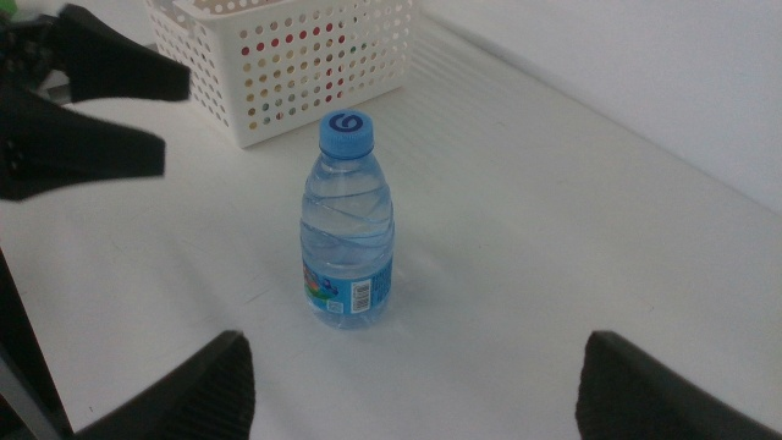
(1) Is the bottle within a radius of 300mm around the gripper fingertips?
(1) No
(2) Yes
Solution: 2
